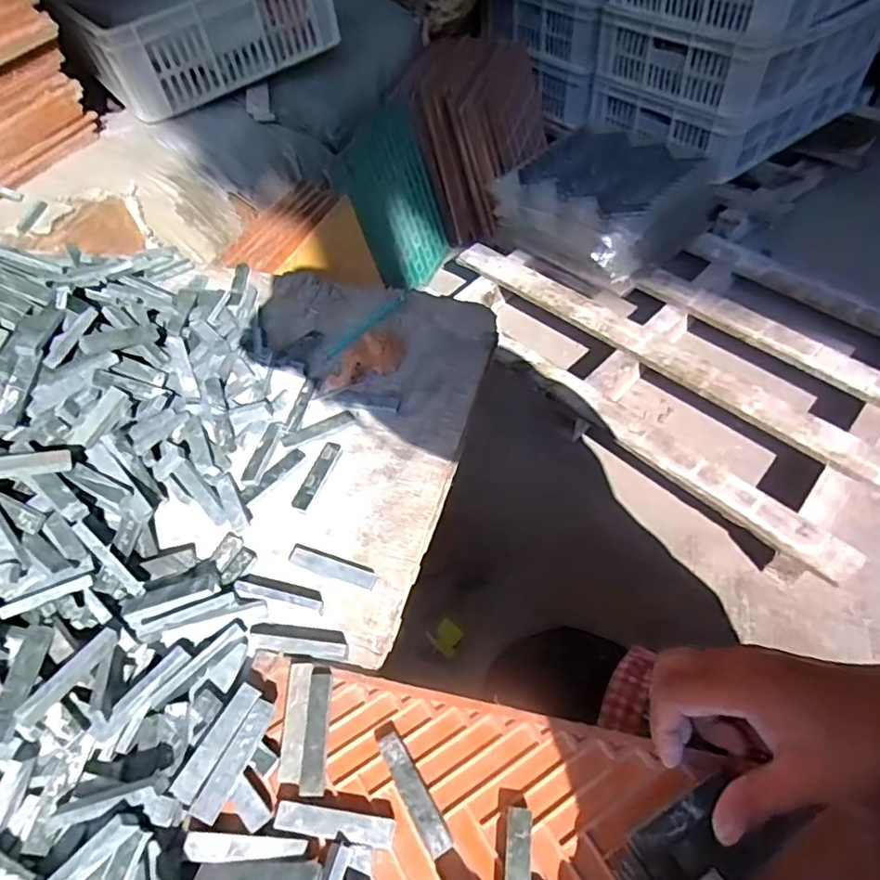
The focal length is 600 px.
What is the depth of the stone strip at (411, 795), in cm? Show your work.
Edge pixels: (383, 733), (445, 854)
Actual size ~ 7.4 cm
Apparent size = sqrt((445 - 383)**2 + (854 - 733)**2) = 136 px
Distance = focal length * actual size / apparent size = 600 * 7.4 / 136 = 32.6 cm
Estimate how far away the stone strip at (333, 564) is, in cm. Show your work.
Edge pixels: (290, 553), (375, 583)
Actual size ~ 6.1 cm
Apparent size = sqrt((375 - 290)**2 + (583 - 553)**2) = 90 px
Distance = focal length * actual size / apparent size = 600 * 6.1 / 90 = 40.7 cm
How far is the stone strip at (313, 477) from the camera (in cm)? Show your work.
Edge pixels: (336, 443), (297, 509)
Actual size ~ 5.9 cm
Apparent size = sqrt((336 - 297)**2 + (509 - 443)**2) = 77 px
Distance = focal length * actual size / apparent size = 600 * 5.9 / 77 = 46.0 cm
